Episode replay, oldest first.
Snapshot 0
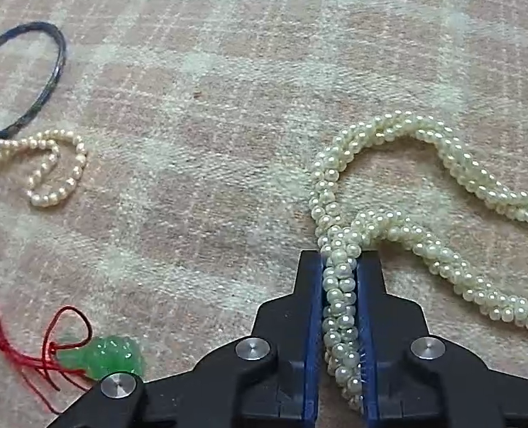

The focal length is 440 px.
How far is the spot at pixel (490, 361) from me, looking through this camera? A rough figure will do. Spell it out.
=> Eleven centimetres.
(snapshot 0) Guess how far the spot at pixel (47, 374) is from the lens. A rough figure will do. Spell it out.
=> Thirteen centimetres.
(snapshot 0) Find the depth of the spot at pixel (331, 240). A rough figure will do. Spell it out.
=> Twelve centimetres.
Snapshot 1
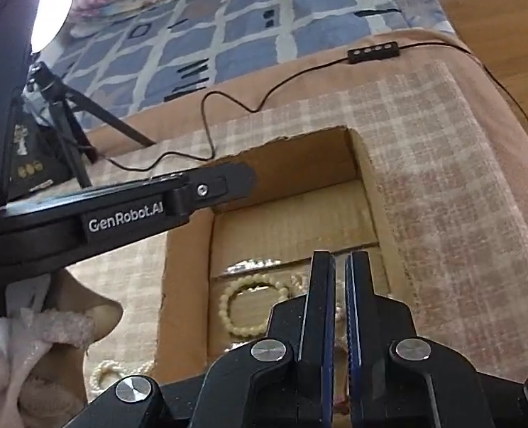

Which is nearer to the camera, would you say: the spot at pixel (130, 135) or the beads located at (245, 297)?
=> The beads located at (245, 297).
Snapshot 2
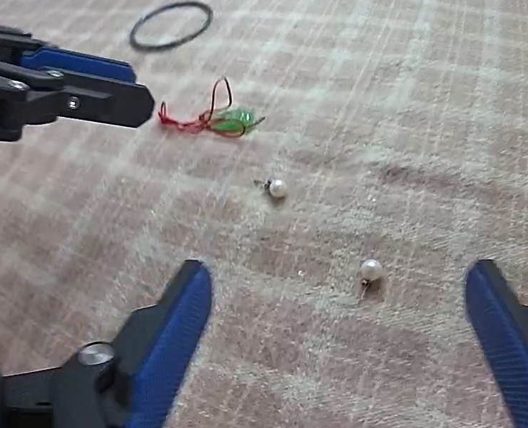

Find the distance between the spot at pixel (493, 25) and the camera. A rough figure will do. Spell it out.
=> Twenty-five centimetres.
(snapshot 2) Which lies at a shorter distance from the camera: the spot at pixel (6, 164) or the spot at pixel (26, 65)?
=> The spot at pixel (26, 65).
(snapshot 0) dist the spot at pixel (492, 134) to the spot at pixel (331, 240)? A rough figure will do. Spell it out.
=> Seven centimetres.
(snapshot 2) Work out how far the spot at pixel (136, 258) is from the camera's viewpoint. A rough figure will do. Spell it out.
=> Twenty-one centimetres.
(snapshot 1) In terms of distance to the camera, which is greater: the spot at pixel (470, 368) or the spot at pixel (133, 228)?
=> The spot at pixel (133, 228).
